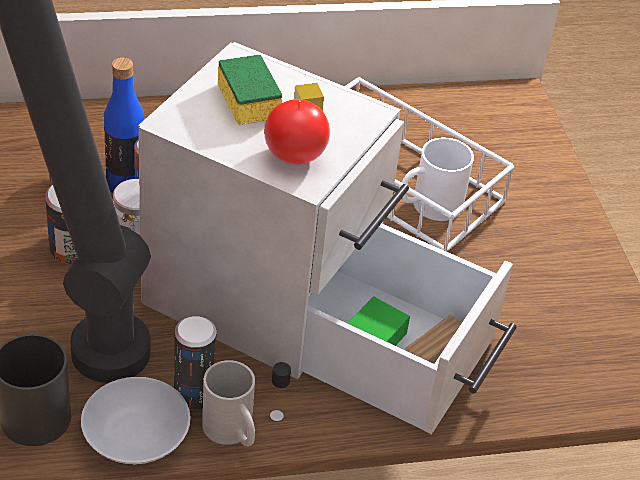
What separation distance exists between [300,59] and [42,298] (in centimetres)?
65.0

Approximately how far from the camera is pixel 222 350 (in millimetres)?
1827

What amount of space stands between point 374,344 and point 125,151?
1.747ft

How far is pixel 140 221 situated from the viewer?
177.3cm

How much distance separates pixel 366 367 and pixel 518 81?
813 mm

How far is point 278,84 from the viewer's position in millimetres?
1744

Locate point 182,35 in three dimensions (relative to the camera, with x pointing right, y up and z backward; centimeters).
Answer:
(-22.7, 33.7, -216.3)

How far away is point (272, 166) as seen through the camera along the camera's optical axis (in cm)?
162.3

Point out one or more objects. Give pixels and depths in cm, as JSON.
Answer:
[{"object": "bowl", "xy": [135, 420], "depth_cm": 172.2}, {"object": "cap", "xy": [281, 375], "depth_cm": 176.9}]

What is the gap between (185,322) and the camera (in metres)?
1.679

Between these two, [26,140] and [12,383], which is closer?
[12,383]

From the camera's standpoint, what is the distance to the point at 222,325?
1813 millimetres

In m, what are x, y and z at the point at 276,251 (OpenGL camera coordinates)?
(-0.055, -0.015, -1.664)

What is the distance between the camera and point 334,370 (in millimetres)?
1767

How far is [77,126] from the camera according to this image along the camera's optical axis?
5.001 ft

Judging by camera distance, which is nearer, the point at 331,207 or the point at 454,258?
the point at 331,207

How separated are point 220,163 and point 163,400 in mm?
339

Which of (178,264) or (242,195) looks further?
(178,264)
